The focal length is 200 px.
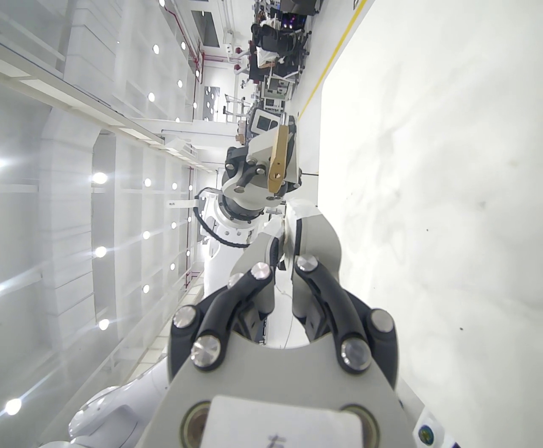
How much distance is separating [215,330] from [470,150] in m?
0.248

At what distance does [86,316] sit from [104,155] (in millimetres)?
2802

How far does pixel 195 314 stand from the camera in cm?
7.3

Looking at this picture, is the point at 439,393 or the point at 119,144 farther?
the point at 119,144

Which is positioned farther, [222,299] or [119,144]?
[119,144]

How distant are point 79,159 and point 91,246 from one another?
4.776ft

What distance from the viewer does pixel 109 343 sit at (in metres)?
3.513

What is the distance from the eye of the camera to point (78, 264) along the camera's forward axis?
3038 millimetres

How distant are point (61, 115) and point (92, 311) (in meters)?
3.172

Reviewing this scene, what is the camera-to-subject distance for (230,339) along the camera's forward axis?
64 mm

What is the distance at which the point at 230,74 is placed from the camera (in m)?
5.961

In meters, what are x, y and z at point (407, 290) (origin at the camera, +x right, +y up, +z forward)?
(0.169, -0.101, 0.261)

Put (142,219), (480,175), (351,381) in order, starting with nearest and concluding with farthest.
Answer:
(351,381)
(480,175)
(142,219)

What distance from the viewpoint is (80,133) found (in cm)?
304.0

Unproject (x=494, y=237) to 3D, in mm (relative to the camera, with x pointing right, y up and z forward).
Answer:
(179, -21, 160)

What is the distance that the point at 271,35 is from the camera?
3774 mm

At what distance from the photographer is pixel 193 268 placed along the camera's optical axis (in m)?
6.162

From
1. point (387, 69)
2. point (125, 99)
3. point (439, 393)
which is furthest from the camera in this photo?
point (125, 99)

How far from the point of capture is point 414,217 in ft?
0.822

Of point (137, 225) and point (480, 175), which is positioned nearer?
point (480, 175)

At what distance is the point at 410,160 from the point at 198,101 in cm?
716.2

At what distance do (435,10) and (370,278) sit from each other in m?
0.369

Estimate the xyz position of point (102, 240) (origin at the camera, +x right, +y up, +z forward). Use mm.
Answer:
(-3152, -505, 3476)
